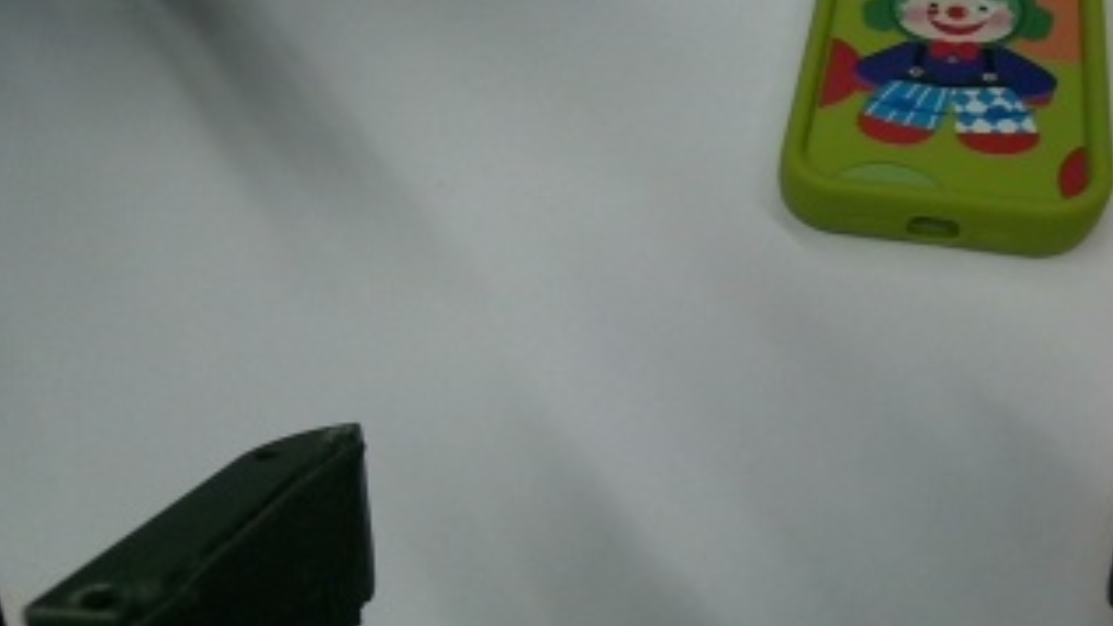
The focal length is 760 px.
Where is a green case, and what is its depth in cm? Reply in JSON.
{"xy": [950, 138], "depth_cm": 18.1}
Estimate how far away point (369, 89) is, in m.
0.233
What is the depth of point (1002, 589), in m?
0.139
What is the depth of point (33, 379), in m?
0.192
